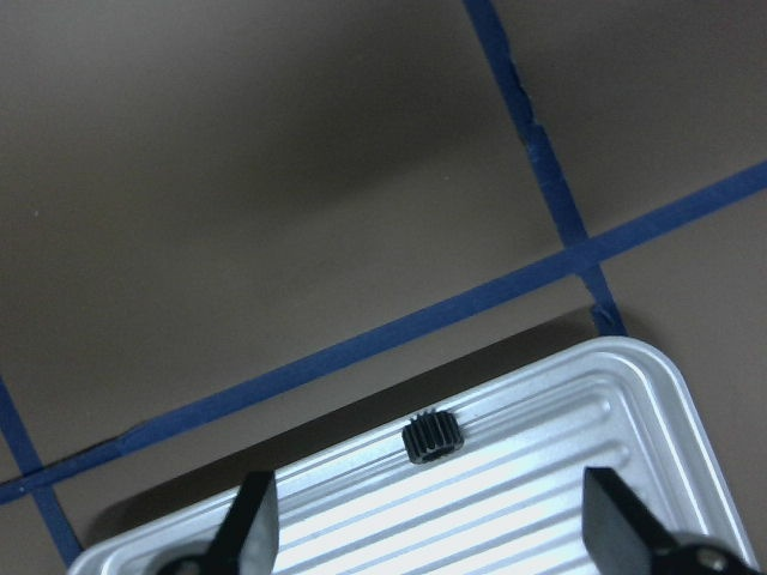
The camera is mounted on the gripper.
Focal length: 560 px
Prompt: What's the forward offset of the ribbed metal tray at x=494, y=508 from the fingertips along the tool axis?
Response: 2.3 in forward.

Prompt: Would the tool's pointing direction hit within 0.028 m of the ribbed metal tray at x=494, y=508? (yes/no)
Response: No.

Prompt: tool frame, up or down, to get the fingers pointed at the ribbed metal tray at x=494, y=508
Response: Down.

